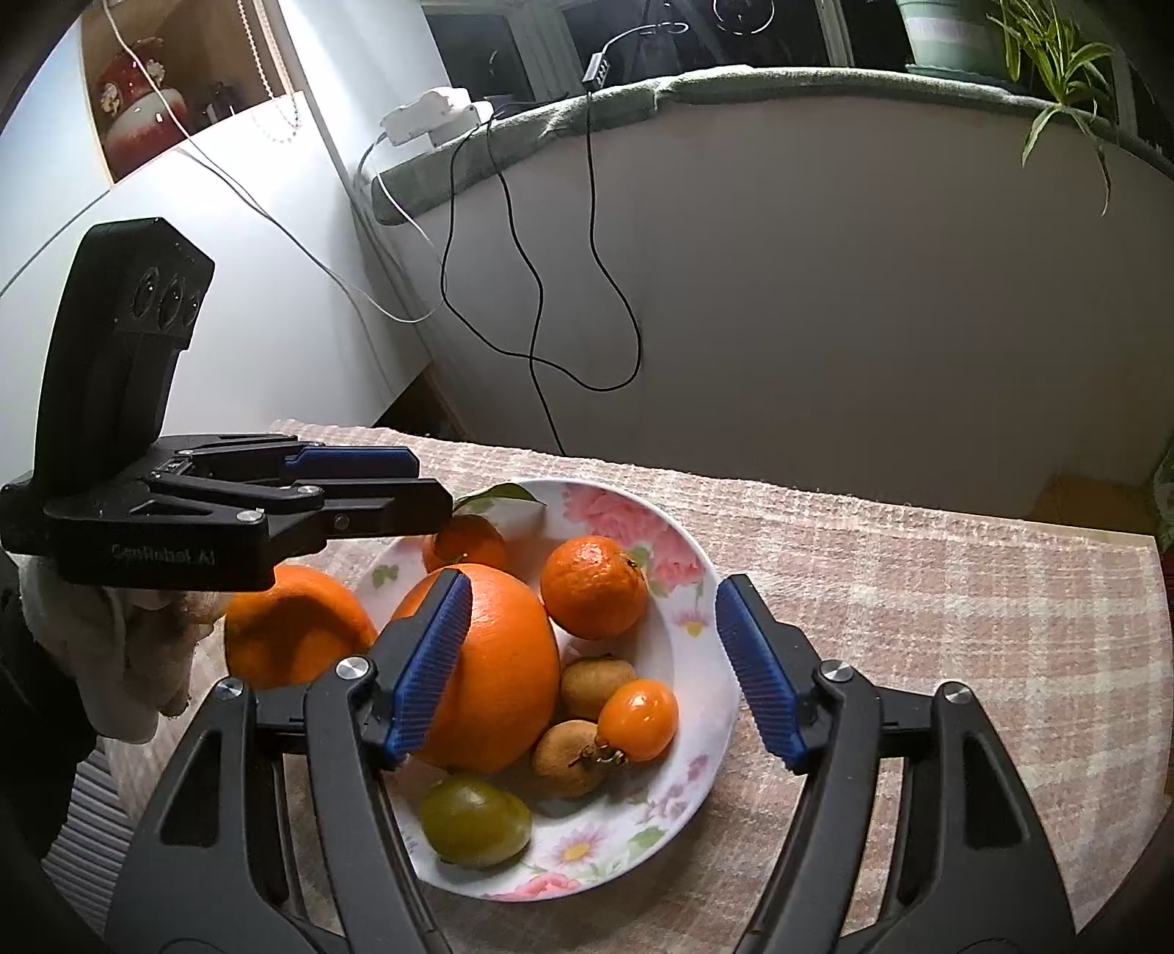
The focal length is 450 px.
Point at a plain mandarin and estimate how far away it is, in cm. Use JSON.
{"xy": [595, 588], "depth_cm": 14.8}
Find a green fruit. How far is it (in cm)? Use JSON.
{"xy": [478, 823], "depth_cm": 9.7}
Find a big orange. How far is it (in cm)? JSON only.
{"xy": [492, 676], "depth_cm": 12.0}
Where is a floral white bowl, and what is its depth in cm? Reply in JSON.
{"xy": [690, 588], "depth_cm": 15.5}
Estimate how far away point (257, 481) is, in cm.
15.3
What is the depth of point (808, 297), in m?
0.391
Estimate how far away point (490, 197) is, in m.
0.429
